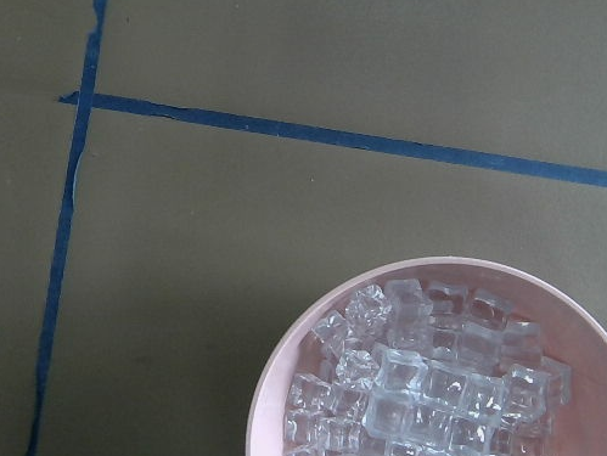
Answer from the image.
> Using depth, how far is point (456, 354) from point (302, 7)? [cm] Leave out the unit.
24.5
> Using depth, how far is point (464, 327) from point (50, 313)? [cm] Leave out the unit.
28.0
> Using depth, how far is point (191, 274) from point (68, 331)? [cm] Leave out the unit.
9.7
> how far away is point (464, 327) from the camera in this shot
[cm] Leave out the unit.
32.6
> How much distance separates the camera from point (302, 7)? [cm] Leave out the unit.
38.2
